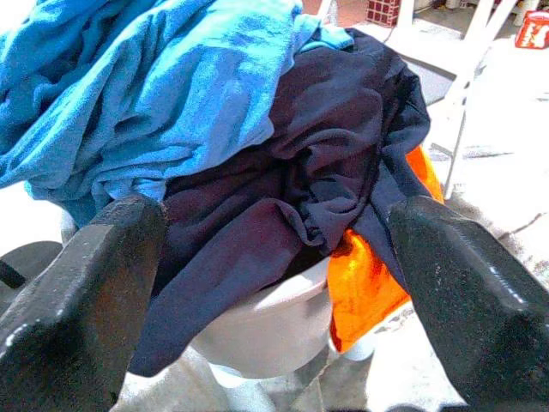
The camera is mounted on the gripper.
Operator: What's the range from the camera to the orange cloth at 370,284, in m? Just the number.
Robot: 0.198
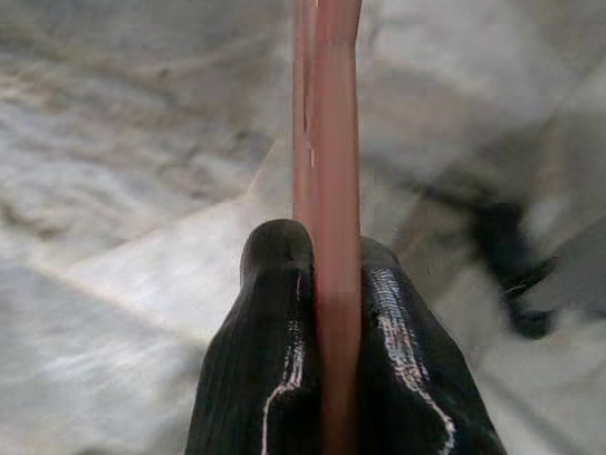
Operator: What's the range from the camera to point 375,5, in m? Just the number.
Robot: 0.636
